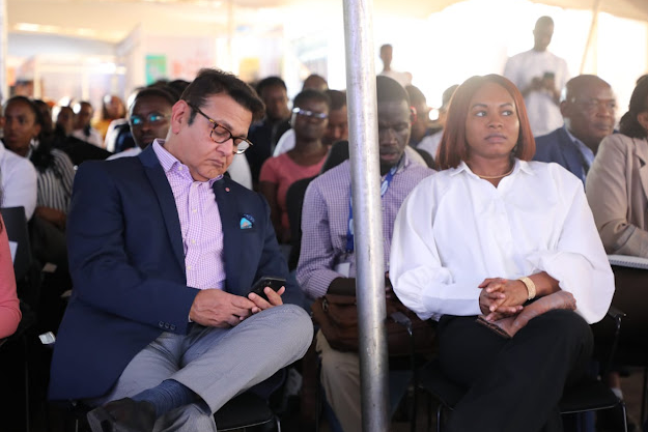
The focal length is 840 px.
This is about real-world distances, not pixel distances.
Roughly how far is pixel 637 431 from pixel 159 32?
11.9 meters

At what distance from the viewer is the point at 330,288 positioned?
3193 mm

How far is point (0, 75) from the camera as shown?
17.4ft

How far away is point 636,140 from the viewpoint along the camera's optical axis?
363 cm

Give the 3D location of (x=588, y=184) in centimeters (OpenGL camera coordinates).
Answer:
(115, 14, -363)

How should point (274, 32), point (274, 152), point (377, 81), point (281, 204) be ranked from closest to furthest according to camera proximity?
1. point (377, 81)
2. point (281, 204)
3. point (274, 152)
4. point (274, 32)

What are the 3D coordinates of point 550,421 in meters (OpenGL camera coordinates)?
(0.66, -0.60, -2.41)

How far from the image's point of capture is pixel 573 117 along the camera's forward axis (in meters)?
4.28

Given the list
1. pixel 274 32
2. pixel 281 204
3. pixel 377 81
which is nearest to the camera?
pixel 377 81

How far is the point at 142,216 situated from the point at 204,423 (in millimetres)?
732

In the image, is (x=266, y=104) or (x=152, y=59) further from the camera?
(x=152, y=59)

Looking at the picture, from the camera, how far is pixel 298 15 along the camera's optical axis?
11.5 metres

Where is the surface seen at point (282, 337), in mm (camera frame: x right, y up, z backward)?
(-122, -356, -2450)

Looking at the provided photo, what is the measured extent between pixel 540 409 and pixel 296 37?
33.8 feet

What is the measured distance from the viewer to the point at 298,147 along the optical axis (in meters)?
5.00

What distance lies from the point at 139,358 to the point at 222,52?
38.9ft

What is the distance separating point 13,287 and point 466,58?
188 inches

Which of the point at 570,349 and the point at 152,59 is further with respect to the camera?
the point at 152,59

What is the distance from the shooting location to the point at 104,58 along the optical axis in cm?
1880

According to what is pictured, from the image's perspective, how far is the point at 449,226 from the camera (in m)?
2.91

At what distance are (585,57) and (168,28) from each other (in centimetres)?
937

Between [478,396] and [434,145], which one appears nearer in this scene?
[478,396]

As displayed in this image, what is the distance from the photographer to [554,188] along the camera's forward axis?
291 cm
